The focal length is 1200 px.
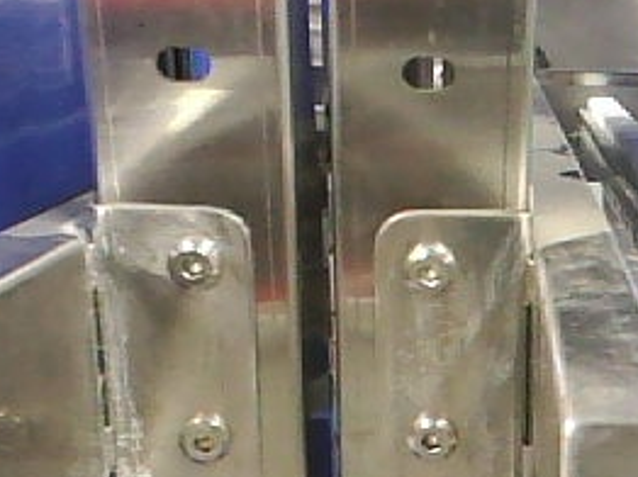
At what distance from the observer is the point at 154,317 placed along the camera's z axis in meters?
0.294

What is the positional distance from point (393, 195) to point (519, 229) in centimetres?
3.1

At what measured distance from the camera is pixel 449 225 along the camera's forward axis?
0.277 m

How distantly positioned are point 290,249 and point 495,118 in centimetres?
5.7

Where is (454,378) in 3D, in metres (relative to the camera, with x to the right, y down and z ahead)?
(0.033, 0.034, 0.288)

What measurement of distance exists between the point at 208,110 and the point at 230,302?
46 millimetres

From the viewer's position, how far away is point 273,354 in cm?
29.5

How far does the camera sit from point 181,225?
28.9 cm

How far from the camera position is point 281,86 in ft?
0.898

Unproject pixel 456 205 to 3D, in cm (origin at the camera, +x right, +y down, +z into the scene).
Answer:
(3.3, -0.8, 28.4)

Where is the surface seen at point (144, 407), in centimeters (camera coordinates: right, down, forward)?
(-4.3, 4.3, 30.4)

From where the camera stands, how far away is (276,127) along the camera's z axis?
0.906ft

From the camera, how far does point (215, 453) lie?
0.304 m

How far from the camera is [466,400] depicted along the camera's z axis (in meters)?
0.289

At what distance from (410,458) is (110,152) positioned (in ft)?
0.342

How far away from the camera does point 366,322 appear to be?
288 millimetres

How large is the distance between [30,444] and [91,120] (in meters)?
0.077
